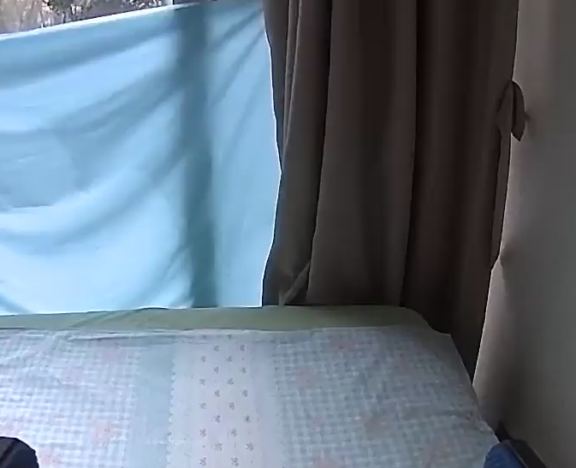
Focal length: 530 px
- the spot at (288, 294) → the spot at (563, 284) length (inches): 22.7
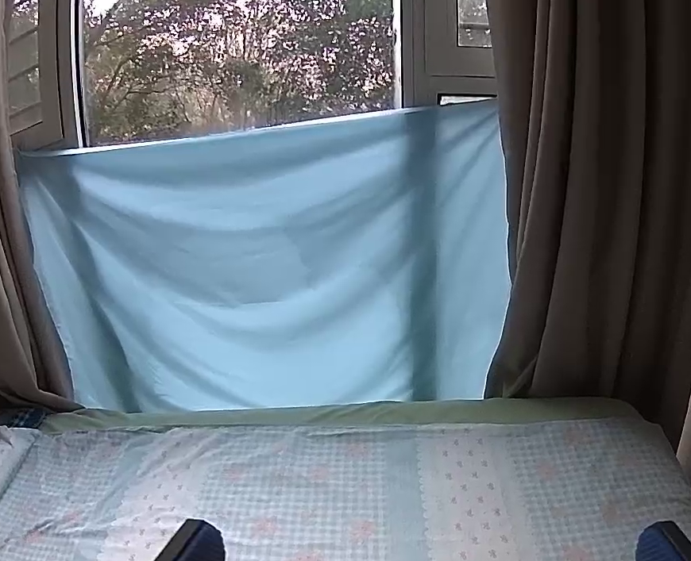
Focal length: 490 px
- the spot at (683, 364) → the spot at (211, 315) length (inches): 45.4
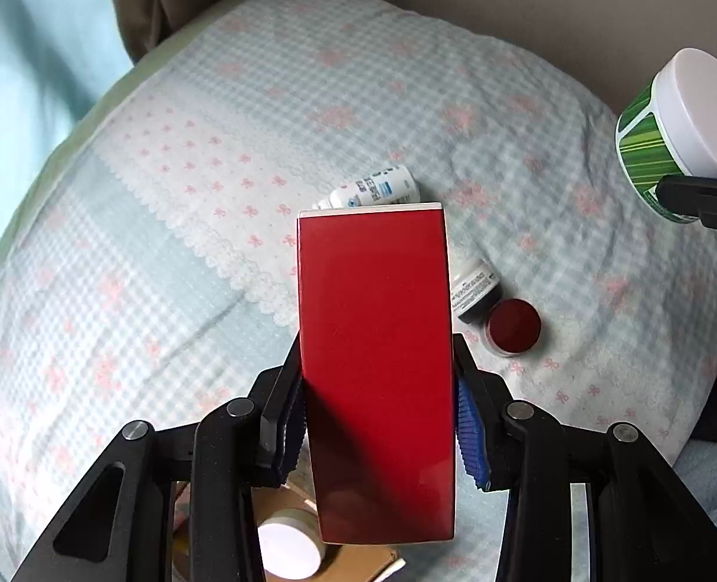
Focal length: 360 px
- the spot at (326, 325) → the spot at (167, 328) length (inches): 13.6
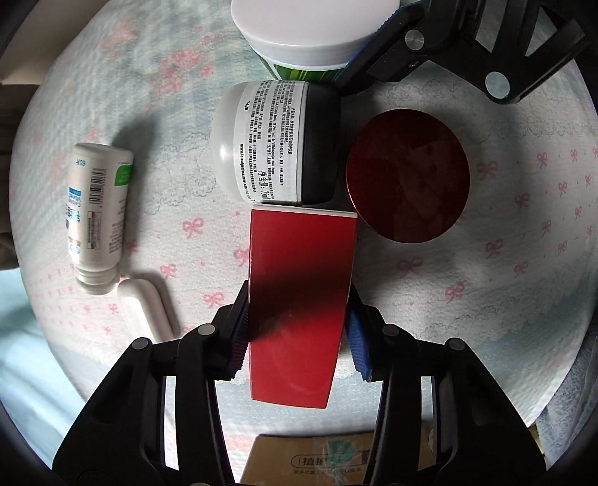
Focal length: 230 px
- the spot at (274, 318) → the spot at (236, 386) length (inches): 4.6
